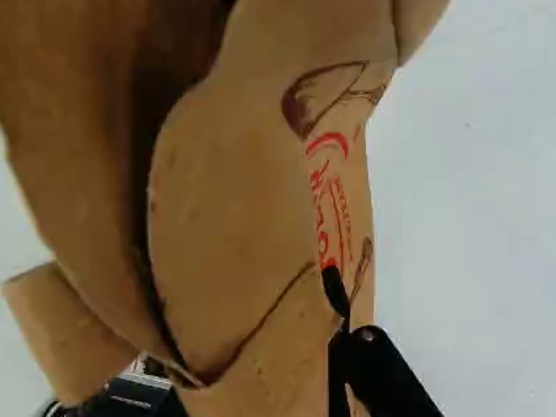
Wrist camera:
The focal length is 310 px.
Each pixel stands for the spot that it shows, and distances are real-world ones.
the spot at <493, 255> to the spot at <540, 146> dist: 272 mm
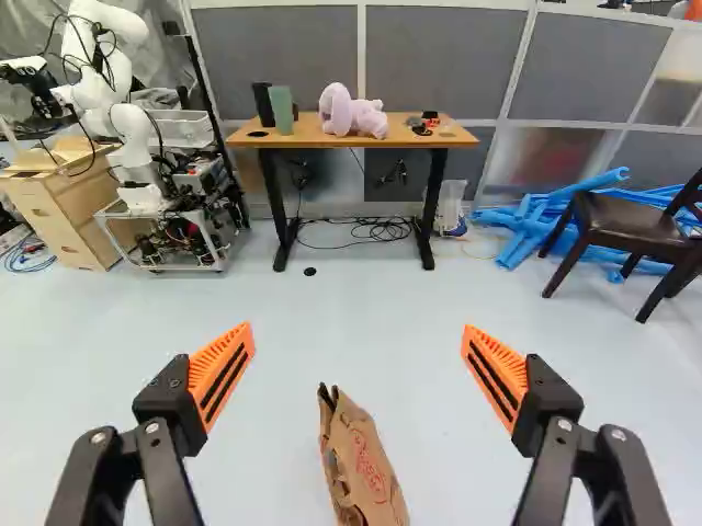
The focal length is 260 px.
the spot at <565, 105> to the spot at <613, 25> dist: 387 mm
